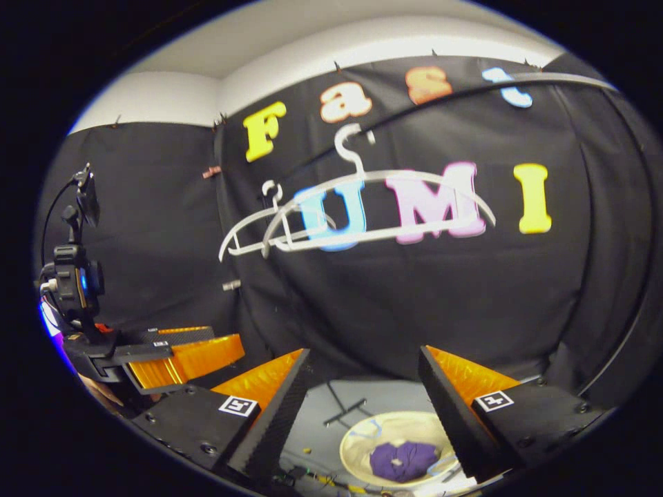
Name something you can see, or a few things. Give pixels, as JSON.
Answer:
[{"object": "round cream laundry hamper", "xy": [360, 437]}, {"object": "crumpled purple garment", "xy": [402, 460]}]

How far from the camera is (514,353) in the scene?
618 millimetres

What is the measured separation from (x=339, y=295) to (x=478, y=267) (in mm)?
569

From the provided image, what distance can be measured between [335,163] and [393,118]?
309 millimetres

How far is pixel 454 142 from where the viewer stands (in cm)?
61.8

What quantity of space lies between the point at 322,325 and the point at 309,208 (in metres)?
0.603

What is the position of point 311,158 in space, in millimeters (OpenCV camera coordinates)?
(-93, -419, 838)

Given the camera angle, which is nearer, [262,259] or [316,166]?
[316,166]

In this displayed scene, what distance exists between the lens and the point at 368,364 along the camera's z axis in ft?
3.053

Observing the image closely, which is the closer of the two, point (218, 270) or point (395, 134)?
point (395, 134)

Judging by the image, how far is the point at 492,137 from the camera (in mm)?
551

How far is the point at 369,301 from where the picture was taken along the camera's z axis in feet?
2.818

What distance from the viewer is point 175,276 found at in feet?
2.543

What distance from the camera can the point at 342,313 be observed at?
3.029ft

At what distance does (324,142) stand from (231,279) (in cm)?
85.4

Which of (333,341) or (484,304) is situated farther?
(333,341)

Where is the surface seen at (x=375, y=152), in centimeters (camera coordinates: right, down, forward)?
(15.2, -40.8, 73.6)

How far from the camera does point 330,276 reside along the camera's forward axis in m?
0.907
